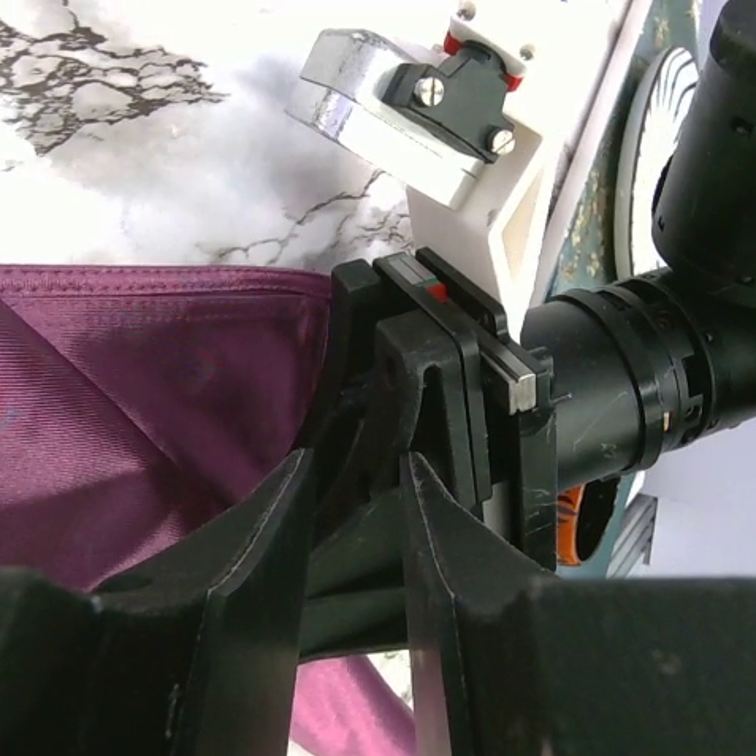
Horizontally, the cloth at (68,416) is offset from the gripper to the left.
The gripper's remaining advance to be level with the cloth is 0.4 inches.
